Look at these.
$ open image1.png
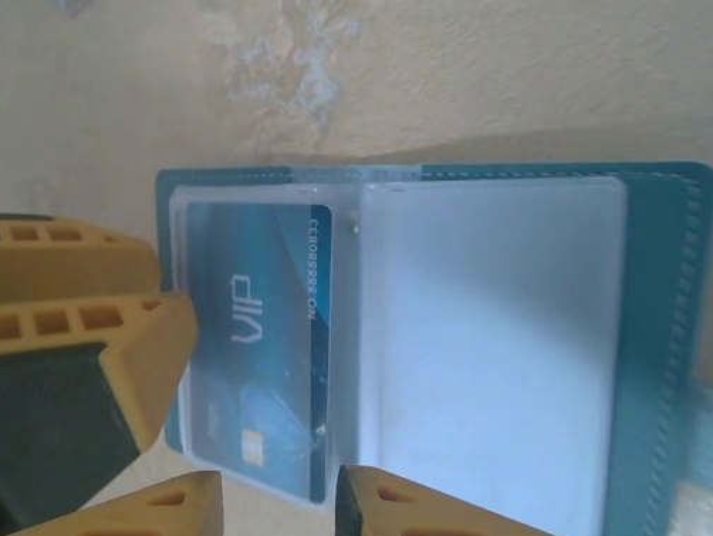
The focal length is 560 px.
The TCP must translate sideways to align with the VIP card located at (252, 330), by 10 mm left.
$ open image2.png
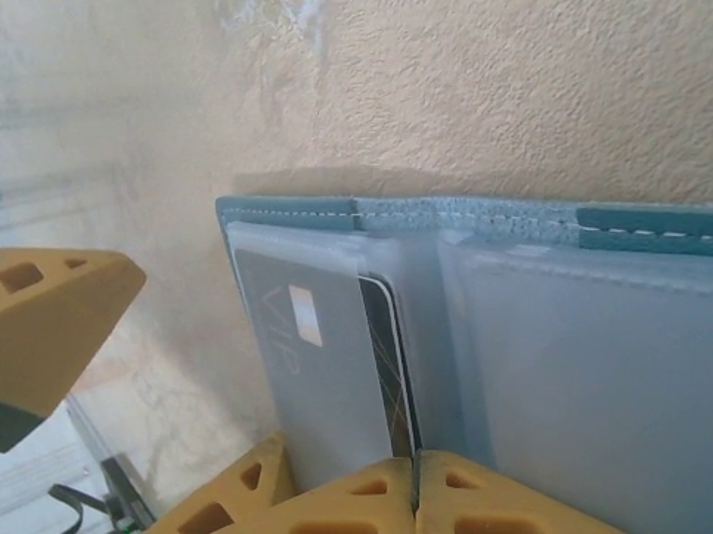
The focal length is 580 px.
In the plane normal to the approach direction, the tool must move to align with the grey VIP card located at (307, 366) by 22 mm left and 5 mm up.
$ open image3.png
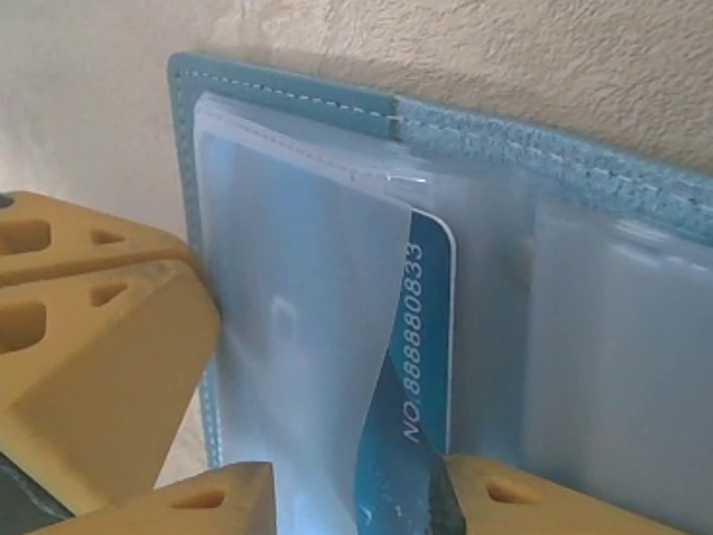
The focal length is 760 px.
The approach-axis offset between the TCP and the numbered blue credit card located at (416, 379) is 6 mm.
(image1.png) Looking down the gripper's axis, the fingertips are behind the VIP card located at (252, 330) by 76 mm.
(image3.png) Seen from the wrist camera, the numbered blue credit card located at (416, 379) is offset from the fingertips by 7 mm right.
